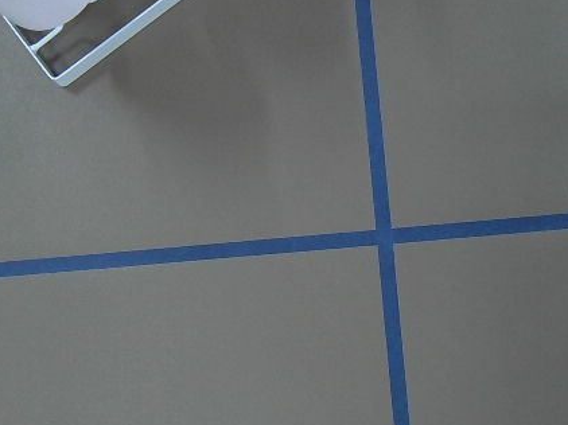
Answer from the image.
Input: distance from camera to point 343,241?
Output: 40.3 cm
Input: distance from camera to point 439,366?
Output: 38.8 cm
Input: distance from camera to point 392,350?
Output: 39.2 cm
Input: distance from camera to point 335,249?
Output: 40.3 cm
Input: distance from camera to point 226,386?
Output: 39.8 cm
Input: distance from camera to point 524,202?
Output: 39.6 cm
